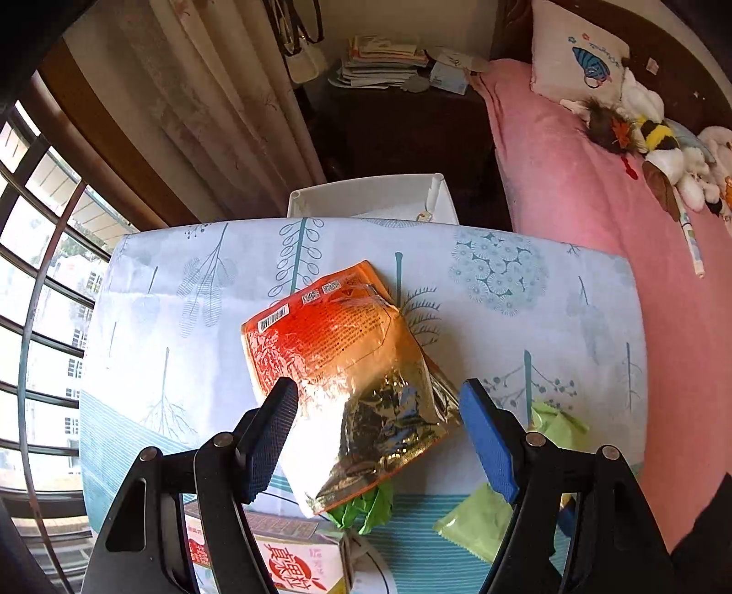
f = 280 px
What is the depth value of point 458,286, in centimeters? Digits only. 20.8
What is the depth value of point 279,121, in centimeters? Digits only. 59.5
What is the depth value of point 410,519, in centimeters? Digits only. 15.7
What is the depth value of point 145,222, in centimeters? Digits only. 49.6
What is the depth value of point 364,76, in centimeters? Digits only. 57.5
